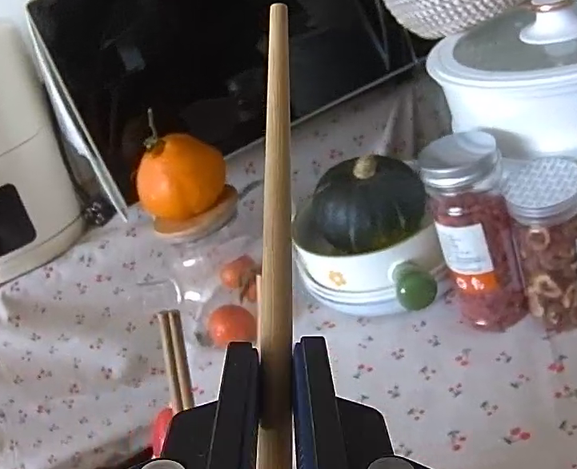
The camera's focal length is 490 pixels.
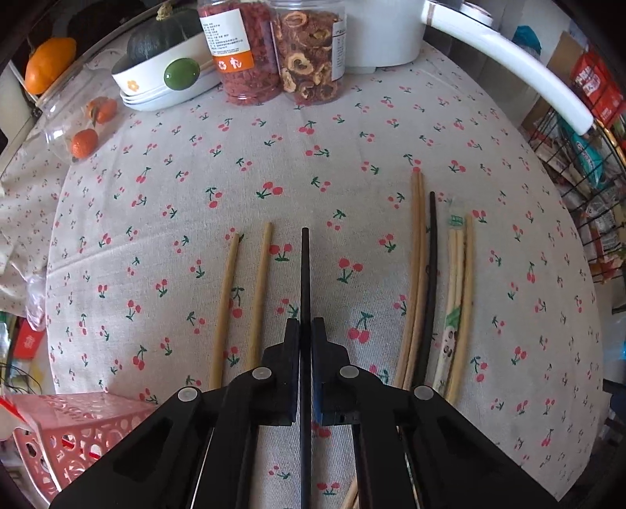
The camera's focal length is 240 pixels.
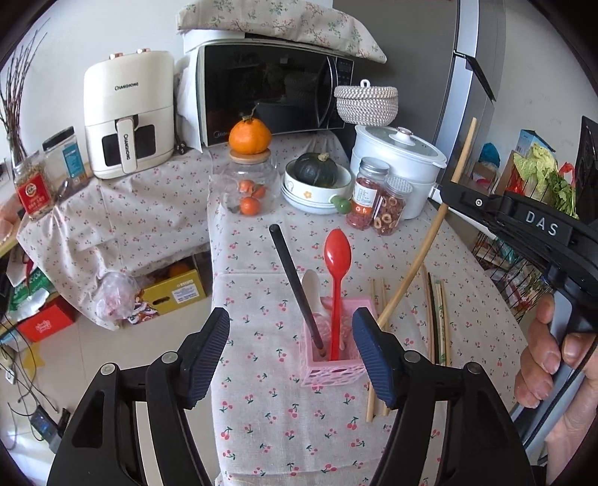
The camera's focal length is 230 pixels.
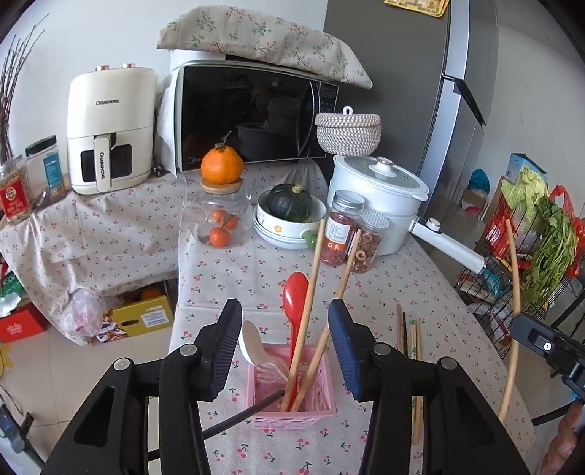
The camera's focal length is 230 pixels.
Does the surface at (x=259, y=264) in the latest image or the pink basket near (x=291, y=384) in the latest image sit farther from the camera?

the surface at (x=259, y=264) in the latest image

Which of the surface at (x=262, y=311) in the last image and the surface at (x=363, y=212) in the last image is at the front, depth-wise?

the surface at (x=262, y=311) in the last image

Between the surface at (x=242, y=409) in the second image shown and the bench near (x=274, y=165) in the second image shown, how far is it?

approx. 15.5 centimeters

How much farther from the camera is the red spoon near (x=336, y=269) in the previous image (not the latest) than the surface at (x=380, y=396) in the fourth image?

16.3 centimeters

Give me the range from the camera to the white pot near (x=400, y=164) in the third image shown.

approx. 41.2 centimeters

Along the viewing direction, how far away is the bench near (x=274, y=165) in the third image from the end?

approx. 16.4 centimeters

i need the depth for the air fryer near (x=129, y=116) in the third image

approx. 32.8 centimeters

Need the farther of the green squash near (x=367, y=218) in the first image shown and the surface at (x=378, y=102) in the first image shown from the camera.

the surface at (x=378, y=102) in the first image shown

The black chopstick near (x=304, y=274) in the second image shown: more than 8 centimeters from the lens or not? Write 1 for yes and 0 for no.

1

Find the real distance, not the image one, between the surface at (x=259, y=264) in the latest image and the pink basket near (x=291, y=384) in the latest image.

approx. 27.4 centimeters

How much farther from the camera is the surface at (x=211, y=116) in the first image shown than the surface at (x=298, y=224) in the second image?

47.5 centimeters

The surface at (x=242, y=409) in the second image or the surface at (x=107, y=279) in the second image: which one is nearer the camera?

the surface at (x=242, y=409) in the second image

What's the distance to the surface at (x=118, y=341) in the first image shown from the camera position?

approx. 69.8 centimeters

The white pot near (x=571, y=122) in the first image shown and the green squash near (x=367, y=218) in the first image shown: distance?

approx. 19.0 centimeters

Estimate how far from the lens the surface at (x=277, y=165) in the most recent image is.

approx. 68.7 centimeters

